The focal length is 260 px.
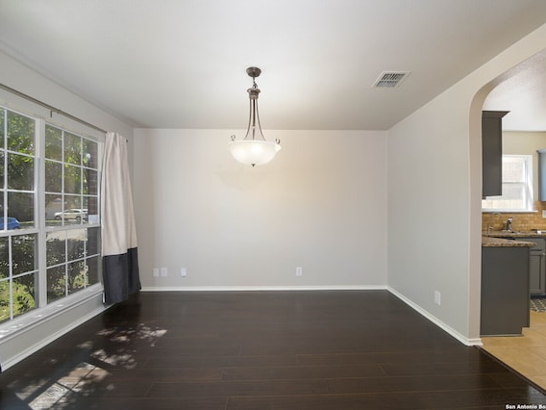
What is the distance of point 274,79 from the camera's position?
2.48 metres

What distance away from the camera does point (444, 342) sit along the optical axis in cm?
251

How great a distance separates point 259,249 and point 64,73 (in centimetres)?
306

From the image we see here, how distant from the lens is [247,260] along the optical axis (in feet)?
13.6

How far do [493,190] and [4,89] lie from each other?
4.57m

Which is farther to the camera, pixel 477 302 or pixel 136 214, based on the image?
pixel 136 214

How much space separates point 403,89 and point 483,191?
1372mm

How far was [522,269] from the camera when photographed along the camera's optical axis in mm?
2529

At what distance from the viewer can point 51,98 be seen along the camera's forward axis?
2632mm

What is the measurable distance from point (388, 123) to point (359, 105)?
959 millimetres

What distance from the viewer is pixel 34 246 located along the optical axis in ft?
8.36

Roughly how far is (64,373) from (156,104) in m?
2.76

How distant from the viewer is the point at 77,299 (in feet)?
9.90

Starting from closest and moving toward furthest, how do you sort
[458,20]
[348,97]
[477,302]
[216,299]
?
[458,20] → [477,302] → [348,97] → [216,299]

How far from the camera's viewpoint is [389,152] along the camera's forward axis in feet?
13.3

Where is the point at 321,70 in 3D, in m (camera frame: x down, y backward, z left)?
(-1.19, -2.31, -0.44)

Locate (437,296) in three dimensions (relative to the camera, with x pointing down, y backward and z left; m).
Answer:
(1.02, -2.86, -1.84)

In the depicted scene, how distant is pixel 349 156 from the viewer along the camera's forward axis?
4.15 m

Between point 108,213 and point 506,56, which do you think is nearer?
point 506,56

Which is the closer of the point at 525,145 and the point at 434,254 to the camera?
the point at 434,254

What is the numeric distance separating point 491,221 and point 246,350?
4379 millimetres

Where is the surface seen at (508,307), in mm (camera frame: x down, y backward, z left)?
(1028, -2544, -2363)

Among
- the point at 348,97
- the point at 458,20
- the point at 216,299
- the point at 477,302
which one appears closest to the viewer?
the point at 458,20
